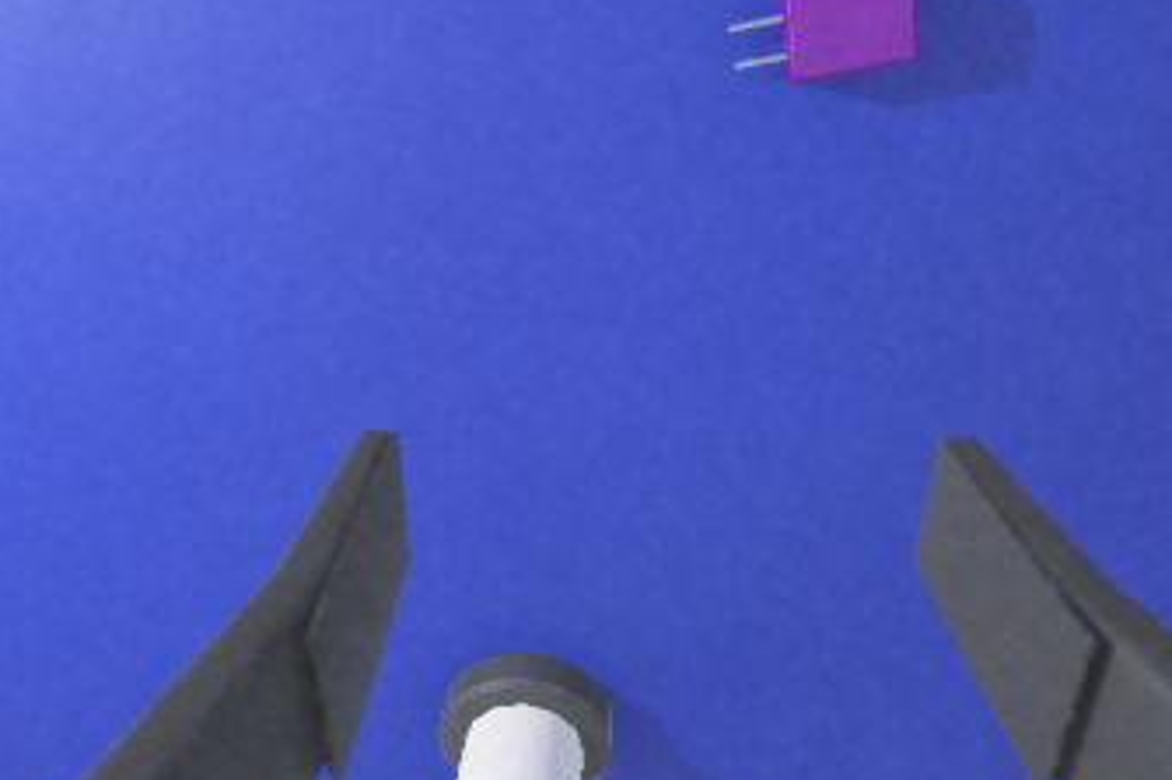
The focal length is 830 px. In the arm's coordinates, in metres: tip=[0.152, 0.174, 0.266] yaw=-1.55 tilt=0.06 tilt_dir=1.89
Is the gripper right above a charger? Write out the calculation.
Charger: pixel (844, 26)
Where the gripper would land: (649, 138)
Offset right in the image ≈ 0.063 m
Offset up in the image ≈ 0.043 m
Image right, in the arm's axes = (cos(yaw), sin(yaw)) = (cos(-1.55), sin(-1.55)) = (0.021, -1.000)
Image up, in the arm's axes = (-sin(yaw), cos(yaw)) = (1.000, 0.021)
Move = offset right × image right + offset up × image up = 0.063 × (0.021, -1.000) + 0.043 × (1.000, 0.021) = (0.044, -0.062) m
Target = tip + move = (0.152, 0.174) + (0.044, -0.062) = (0.196, 0.112) m
Length of the move = √(0.044² + (-0.062)²) = 0.076 m
Lined up (within 0.02 m)? 0.076 ≥ 0.02, so no
